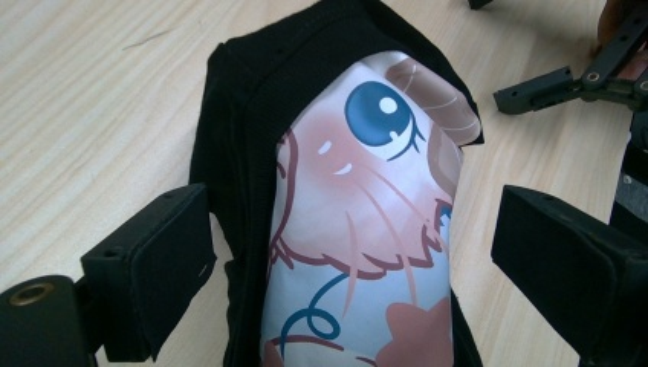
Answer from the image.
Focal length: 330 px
<question>Give me the direct distance from the spot at (575,236) to the spot at (20,104). Answer in millimetres. No need to be exact. Use a full sentence.</question>
<answer>The vector from the spot at (575,236) to the spot at (20,104) has a length of 243 millimetres.</answer>
<question>Depth reading at the spot at (152,265) (millimetres)? No need to be exact. Use a full sentence.</question>
<answer>The distance from the camera to the spot at (152,265) is 67 millimetres.</answer>
<question>is the spot at (20,104) nearer to camera compared to the spot at (80,289)
True or false?</question>
<answer>false</answer>
